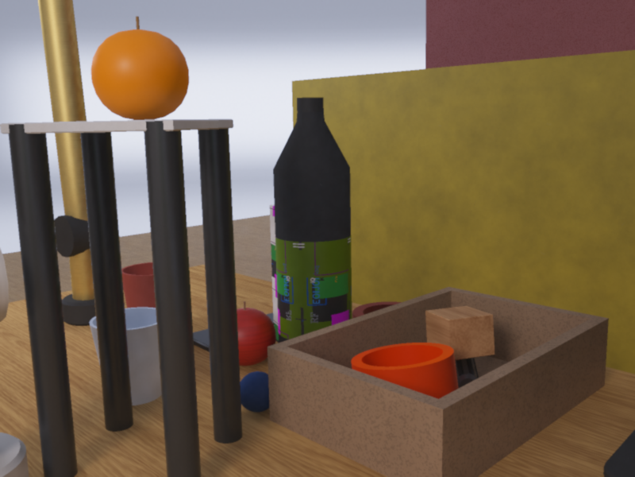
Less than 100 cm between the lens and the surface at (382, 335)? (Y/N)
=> Y
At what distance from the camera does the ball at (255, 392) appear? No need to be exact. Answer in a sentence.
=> Along the camera's viewing axis, the ball at (255, 392) is 63 cm out.
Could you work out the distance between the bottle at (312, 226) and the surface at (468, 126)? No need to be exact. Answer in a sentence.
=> The bottle at (312, 226) and the surface at (468, 126) sit about 55 cm from each other.
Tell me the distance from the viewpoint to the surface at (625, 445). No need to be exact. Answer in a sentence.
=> Relative to the camera, the surface at (625, 445) sits at a depth of 55 cm.
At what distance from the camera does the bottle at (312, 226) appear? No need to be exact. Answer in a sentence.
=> In this image, the depth of the bottle at (312, 226) is roughly 71 cm.
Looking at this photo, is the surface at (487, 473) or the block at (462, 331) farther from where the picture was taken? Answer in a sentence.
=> Between the surface at (487, 473) and the block at (462, 331), the greater distance from the camera belongs to the block at (462, 331).
